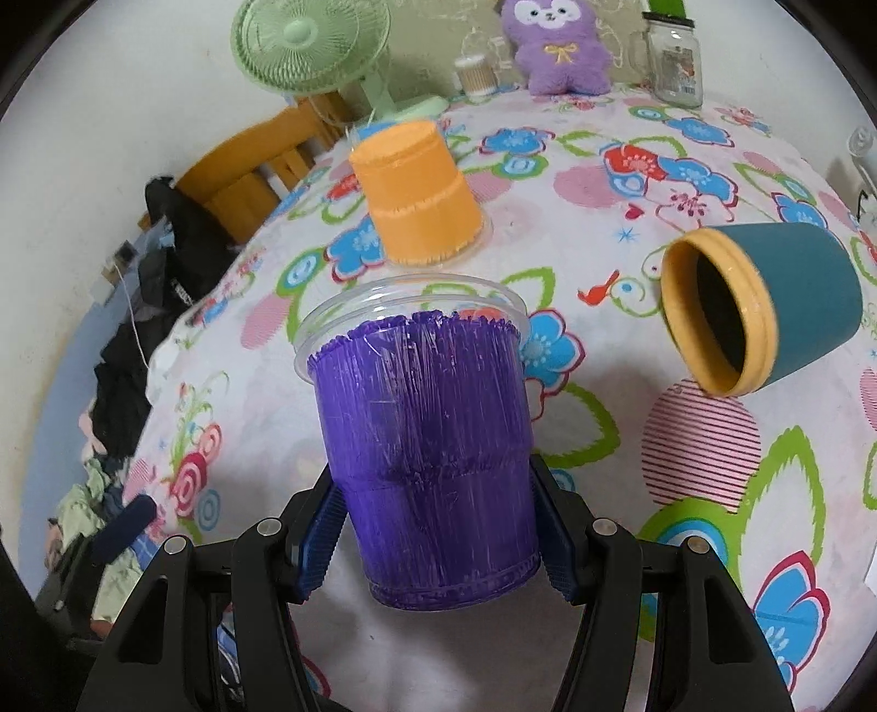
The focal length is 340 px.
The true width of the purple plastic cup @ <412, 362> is 5.5 cm.
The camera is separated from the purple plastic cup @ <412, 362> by 7.5 cm.
